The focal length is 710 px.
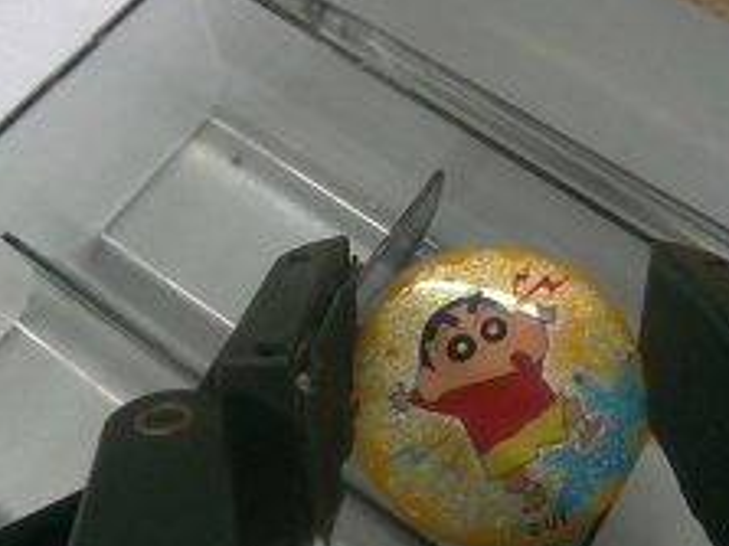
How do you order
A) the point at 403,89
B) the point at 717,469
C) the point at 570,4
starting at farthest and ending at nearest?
the point at 570,4, the point at 403,89, the point at 717,469

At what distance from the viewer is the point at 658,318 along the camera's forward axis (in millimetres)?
87

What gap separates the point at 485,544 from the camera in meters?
0.083

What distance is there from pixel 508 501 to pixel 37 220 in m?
0.107

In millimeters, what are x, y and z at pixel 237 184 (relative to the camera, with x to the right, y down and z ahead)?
(-29, -20, 166)

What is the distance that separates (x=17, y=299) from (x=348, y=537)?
0.083 m

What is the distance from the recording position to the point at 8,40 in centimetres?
18.5

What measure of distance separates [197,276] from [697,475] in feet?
0.366

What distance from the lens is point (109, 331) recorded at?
15.5cm

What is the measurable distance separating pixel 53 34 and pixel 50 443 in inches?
4.05

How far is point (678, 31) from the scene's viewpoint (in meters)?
0.181

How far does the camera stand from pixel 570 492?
3.25 inches

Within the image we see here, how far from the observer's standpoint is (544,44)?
0.180m

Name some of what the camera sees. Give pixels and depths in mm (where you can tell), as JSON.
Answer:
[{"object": "round yellow glittery badge", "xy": [495, 400], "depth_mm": 85}, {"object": "clear grey compartment box", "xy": [142, 214]}]

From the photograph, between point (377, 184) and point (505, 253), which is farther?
point (377, 184)

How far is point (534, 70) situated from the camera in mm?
177

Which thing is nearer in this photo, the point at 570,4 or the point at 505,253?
the point at 505,253

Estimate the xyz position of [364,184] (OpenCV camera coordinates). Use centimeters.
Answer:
(0.0, -2.0, 16.3)
